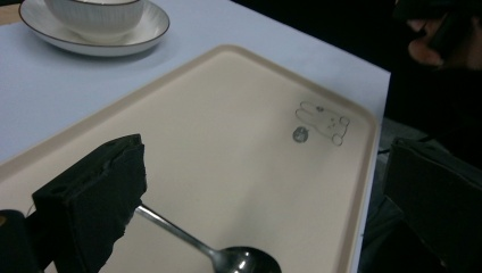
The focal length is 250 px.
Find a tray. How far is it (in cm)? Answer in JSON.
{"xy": [258, 140], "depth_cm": 28.1}
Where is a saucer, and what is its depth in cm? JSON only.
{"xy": [73, 43], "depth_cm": 27.9}
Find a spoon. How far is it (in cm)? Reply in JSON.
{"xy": [237, 258], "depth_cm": 18.7}
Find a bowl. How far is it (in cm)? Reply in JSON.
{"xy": [102, 19], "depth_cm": 28.5}
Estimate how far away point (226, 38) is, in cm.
44.5
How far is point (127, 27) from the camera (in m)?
0.32
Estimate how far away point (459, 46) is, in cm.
26.6
